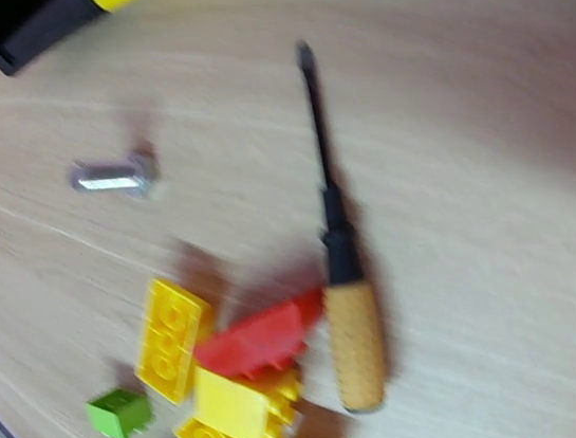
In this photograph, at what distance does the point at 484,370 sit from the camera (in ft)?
0.551

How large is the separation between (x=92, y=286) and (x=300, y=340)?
16.9cm

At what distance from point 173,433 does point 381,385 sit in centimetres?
15.6

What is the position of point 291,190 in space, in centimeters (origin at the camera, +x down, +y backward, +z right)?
(-1.3, -20.2, 0.1)

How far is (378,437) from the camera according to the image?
0.631 feet

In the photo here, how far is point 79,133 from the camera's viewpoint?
0.270m

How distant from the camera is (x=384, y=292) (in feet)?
0.612

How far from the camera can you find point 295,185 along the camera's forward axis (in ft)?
0.660

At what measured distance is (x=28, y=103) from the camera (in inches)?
11.89

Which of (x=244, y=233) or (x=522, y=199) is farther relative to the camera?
(x=244, y=233)

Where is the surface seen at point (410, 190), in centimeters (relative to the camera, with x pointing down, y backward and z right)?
(-1.2, -17.8, 5.0)

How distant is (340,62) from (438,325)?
0.120 metres

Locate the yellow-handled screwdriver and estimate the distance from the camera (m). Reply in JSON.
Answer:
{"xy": [353, 341], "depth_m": 0.172}

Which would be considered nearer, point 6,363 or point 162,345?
point 162,345

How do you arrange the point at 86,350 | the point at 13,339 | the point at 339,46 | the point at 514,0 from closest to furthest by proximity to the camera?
the point at 514,0 < the point at 339,46 < the point at 86,350 < the point at 13,339

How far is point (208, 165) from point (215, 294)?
0.217 feet

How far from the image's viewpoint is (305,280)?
20.3cm

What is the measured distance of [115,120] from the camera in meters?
0.252
